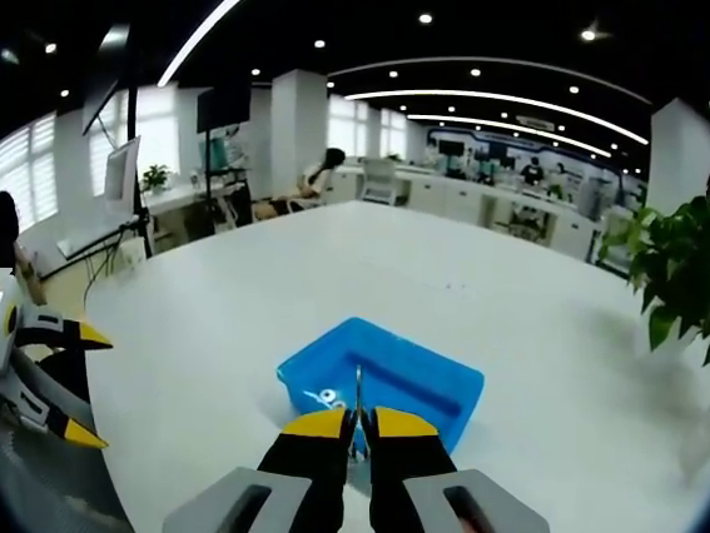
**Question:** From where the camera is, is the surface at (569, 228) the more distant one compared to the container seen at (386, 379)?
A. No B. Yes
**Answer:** B

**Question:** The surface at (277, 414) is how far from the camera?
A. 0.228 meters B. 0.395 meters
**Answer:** A

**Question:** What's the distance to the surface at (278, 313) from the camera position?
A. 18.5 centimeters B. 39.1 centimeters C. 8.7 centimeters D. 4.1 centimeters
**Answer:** B

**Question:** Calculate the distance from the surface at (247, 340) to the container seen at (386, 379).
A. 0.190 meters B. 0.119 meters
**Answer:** A

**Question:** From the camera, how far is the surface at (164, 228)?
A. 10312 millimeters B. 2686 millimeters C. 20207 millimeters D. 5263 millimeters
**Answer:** B

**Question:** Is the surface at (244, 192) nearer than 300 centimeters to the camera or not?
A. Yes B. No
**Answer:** A

